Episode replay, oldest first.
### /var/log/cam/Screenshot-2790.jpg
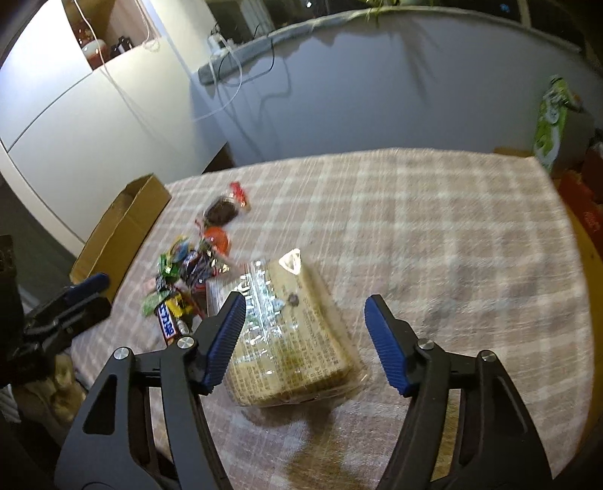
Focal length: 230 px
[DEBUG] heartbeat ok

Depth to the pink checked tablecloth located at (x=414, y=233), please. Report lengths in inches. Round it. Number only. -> 7
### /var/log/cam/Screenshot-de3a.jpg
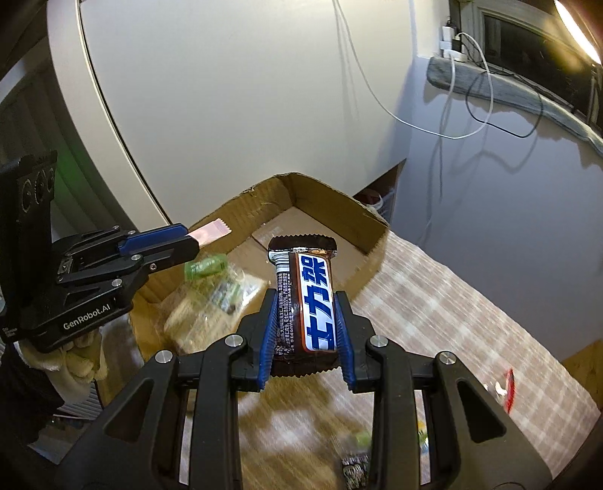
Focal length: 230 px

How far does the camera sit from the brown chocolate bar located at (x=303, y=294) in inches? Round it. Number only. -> 4
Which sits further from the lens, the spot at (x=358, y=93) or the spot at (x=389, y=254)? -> spot at (x=358, y=93)
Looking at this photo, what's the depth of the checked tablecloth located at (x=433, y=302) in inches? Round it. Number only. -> 8
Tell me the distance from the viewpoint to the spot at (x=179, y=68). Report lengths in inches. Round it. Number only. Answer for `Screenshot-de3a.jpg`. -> 7
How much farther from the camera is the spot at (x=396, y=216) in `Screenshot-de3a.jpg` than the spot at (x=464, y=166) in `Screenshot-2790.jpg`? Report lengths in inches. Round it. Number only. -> 24
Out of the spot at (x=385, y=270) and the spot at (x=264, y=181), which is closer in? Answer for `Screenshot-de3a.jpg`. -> spot at (x=385, y=270)
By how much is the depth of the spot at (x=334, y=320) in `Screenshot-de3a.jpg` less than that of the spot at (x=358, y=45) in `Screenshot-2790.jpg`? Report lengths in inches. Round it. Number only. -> 13
